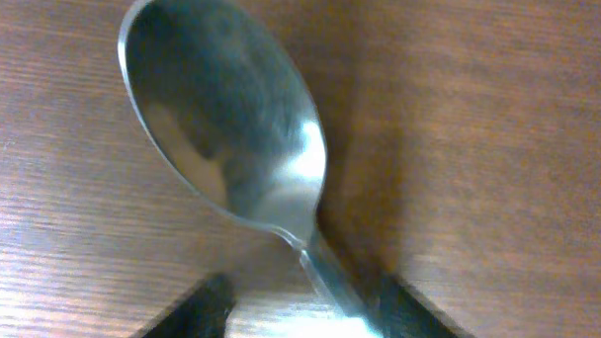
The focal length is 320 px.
Find the real distance, not the image one, between the surface at column 377, row 328 and the surface at column 353, row 317. -> Roughly 0.3 in
How far is the surface at column 204, row 258 from me, looking through this camera? -> Roughly 3.8 in
Estimate depth: the surface at column 377, row 328. -> Roughly 3.9 in
